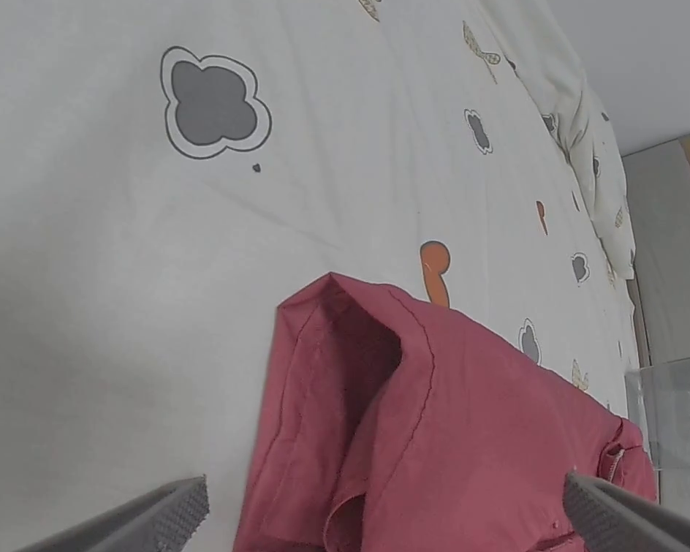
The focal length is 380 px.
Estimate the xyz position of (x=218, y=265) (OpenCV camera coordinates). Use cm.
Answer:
(-3.9, -0.3, 11.4)

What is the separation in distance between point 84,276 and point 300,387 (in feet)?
0.227

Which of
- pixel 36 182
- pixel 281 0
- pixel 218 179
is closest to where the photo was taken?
pixel 36 182

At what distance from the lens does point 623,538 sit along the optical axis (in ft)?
0.180

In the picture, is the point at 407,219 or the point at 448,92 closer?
the point at 407,219

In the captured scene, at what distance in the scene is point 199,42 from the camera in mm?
126

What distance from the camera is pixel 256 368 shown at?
0.113m

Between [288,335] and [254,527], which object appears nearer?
[254,527]

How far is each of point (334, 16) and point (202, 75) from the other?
0.115 metres

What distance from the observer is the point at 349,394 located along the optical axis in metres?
0.125

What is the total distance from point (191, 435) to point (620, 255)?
0.921 metres

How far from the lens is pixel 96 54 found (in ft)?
0.321

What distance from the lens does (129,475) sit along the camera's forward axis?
0.080 m

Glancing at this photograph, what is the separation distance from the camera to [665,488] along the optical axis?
725 mm

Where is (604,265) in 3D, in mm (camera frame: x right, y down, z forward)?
(544, -29, 694)

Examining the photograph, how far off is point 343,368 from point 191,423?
52 mm

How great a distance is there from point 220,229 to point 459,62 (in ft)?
1.082

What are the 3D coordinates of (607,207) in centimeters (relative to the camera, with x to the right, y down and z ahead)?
(52.6, -14.6, 65.7)

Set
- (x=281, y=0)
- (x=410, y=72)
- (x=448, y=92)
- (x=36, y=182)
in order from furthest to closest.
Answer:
(x=448, y=92) > (x=410, y=72) > (x=281, y=0) > (x=36, y=182)

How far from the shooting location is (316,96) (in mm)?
167

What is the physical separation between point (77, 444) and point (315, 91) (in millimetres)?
163

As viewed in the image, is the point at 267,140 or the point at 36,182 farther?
the point at 267,140

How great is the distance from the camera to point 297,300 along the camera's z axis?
0.127 metres
